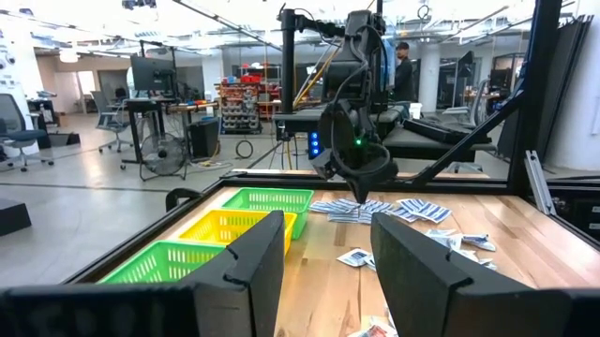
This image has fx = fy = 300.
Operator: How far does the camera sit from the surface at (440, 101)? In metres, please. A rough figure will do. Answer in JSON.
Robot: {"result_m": 5.0}
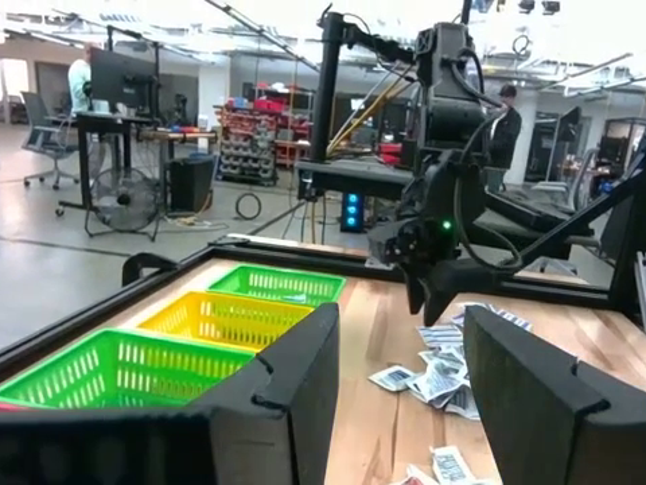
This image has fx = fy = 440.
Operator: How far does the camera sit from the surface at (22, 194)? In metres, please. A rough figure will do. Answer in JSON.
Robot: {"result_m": 4.4}
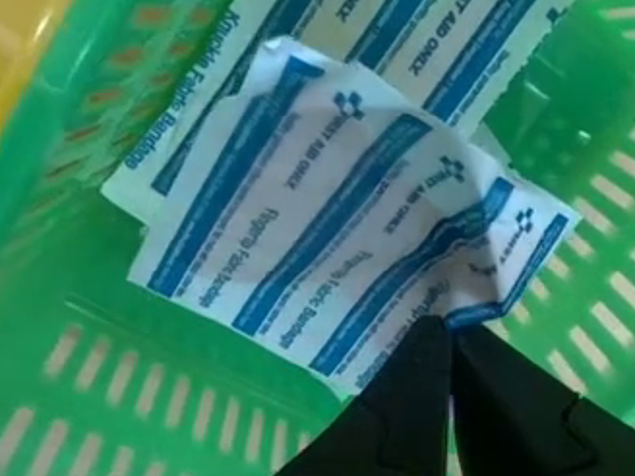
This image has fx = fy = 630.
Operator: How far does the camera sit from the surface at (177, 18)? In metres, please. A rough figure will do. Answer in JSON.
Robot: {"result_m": 0.1}
